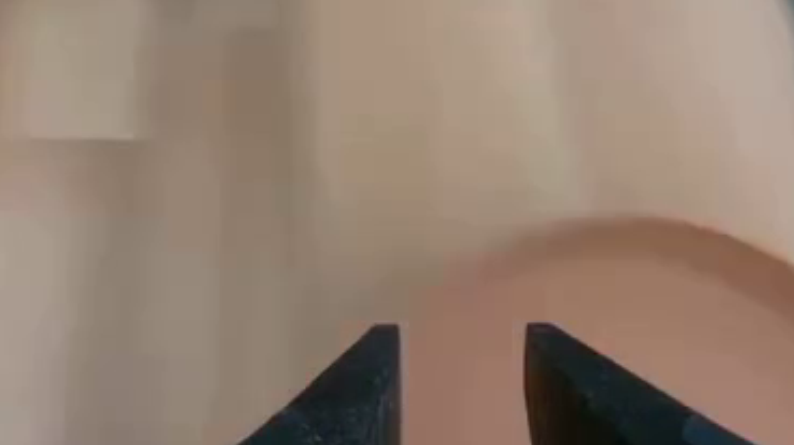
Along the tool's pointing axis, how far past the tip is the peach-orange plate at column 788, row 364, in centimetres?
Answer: 7 cm
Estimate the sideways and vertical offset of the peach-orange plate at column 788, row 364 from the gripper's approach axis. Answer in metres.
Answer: Right by 0.10 m; down by 0.05 m
